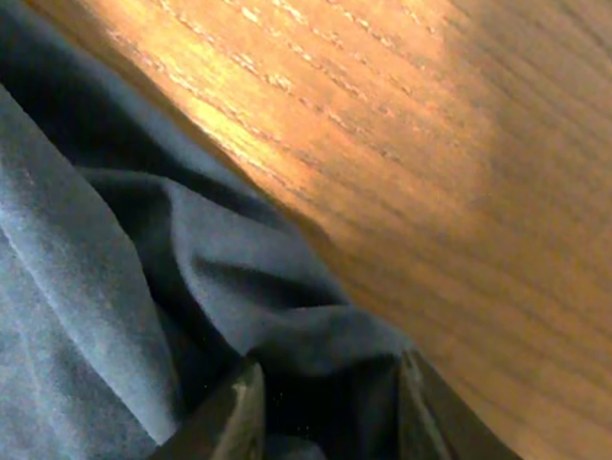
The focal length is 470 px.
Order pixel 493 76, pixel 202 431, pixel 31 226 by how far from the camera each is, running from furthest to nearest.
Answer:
pixel 493 76 → pixel 31 226 → pixel 202 431

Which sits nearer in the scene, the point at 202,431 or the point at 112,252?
the point at 202,431

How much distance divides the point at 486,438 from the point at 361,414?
5.0cm

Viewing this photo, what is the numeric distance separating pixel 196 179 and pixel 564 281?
0.098 meters

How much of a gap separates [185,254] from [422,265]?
5.7cm

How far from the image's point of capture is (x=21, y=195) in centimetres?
9.2

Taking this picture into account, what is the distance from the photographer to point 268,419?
0.360ft

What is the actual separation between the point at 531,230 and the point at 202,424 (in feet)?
0.310

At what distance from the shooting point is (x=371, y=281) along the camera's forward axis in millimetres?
117

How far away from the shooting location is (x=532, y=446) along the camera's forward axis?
126 mm

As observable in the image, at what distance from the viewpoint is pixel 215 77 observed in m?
0.108

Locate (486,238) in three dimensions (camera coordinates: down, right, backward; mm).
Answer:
(2, 46, -119)

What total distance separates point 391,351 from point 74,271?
2.73 inches

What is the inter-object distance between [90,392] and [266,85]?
79 millimetres

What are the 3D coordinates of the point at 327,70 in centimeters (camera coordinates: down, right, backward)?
(-3.8, 0.5, -11.1)

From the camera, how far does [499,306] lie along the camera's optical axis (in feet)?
0.397

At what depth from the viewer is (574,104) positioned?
118 mm

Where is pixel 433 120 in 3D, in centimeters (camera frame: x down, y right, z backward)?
(-2.7, 3.2, -11.5)

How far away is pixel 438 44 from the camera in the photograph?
0.113 meters

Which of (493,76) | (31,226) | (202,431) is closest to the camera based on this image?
(202,431)

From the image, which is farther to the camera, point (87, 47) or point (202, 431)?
point (87, 47)

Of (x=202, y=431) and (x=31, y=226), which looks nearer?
(x=202, y=431)

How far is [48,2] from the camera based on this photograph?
103 millimetres
